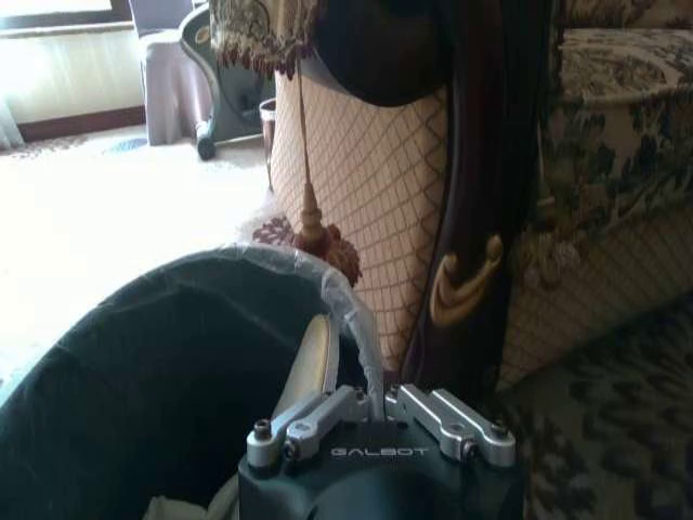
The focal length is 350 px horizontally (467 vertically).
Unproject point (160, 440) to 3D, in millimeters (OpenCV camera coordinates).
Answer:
(-136, 92, 250)

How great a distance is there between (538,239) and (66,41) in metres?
2.897

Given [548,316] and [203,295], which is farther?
[548,316]

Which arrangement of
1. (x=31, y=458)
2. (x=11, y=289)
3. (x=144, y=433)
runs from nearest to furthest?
(x=31, y=458), (x=144, y=433), (x=11, y=289)

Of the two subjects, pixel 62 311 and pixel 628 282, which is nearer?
pixel 628 282

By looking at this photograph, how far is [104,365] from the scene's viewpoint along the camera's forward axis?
0.728 feet

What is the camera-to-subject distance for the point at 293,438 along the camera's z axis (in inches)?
4.58

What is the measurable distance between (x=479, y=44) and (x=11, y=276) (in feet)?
4.737

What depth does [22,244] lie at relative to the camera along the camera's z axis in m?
1.271

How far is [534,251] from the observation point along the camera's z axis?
46.8 centimetres

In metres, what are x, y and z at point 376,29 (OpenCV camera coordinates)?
(0.021, -0.152, 0.303)

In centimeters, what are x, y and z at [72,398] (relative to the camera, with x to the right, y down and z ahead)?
(-16.6, 5.8, 20.8)

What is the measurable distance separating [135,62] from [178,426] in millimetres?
2756

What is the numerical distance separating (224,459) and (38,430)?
11.8 centimetres

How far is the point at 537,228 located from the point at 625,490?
1.203ft

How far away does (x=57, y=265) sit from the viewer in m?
1.146

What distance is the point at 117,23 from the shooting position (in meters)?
2.317

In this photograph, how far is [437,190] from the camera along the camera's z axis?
1.449 feet

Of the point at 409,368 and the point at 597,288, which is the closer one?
the point at 409,368

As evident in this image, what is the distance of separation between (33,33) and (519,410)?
9.846 feet

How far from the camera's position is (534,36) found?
0.378 meters

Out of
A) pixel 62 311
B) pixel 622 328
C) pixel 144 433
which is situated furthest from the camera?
pixel 62 311

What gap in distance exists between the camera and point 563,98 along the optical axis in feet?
1.425
